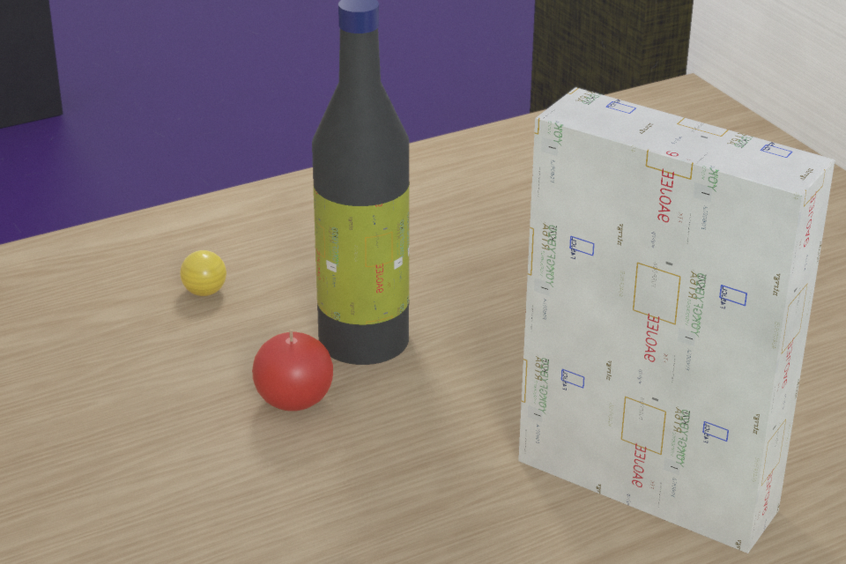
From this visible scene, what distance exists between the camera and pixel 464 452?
1255 millimetres

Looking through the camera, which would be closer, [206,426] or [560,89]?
[206,426]

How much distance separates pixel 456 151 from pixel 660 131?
1.985ft

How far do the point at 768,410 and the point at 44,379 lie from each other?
0.58 m

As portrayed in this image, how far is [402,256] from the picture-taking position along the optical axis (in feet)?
4.32

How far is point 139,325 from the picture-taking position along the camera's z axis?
1.40 meters

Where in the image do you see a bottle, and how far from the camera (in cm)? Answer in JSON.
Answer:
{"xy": [361, 204], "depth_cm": 126.8}

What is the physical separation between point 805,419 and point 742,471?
0.605ft

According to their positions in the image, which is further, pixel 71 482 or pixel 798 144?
pixel 798 144

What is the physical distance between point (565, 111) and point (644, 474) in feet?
0.90

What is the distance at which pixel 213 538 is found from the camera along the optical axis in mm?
1170

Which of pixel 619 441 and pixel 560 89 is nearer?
pixel 619 441

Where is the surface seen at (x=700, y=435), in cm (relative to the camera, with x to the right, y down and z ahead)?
(19.1, 10.6, 113.5)

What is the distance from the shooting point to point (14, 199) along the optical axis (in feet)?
9.58

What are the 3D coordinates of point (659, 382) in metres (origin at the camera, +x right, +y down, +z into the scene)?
(0.163, 0.069, 1.133)

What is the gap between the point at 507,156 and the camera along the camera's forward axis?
5.430 ft

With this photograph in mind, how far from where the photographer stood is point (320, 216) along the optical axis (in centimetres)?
129.4

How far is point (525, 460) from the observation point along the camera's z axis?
124.0 cm
